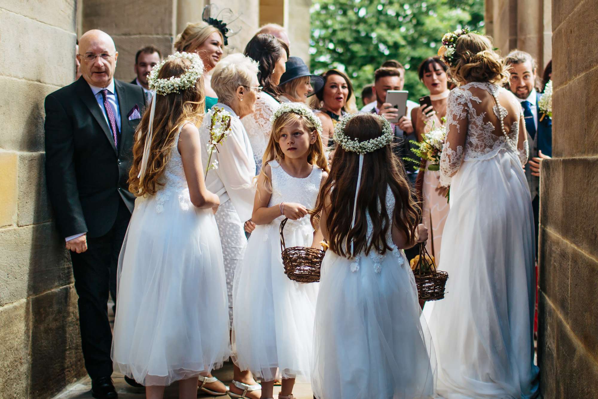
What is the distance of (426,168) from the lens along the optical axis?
578 cm

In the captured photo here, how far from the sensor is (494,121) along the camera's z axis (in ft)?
14.6

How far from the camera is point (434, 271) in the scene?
3.75 metres

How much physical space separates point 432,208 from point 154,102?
3.34 m

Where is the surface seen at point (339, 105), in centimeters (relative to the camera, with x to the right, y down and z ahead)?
(43, -99, 677)

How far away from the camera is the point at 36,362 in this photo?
13.8 feet

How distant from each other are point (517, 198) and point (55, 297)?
326 cm

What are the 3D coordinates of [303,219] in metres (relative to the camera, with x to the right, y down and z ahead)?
(0.03, 0.13, 4.21)

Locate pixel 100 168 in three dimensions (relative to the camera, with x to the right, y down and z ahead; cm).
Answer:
(-137, -21, 445)

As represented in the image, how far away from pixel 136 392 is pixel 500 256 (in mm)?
2702

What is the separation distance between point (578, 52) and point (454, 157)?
4.30 feet

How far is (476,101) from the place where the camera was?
4445 mm

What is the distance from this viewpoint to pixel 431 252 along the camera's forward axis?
256 inches

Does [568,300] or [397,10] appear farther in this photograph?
[397,10]

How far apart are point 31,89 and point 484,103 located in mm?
3044

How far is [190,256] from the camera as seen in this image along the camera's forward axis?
3.85 m

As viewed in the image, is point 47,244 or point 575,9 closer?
point 575,9

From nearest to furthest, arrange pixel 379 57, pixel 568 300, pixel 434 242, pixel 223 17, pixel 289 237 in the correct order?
1. pixel 568 300
2. pixel 289 237
3. pixel 434 242
4. pixel 223 17
5. pixel 379 57

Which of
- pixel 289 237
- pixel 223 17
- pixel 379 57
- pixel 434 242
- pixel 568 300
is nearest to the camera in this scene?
pixel 568 300

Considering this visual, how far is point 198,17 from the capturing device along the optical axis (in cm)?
768

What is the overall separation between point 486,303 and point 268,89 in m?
2.60

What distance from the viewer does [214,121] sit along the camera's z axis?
4164 mm

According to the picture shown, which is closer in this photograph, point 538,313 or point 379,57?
point 538,313
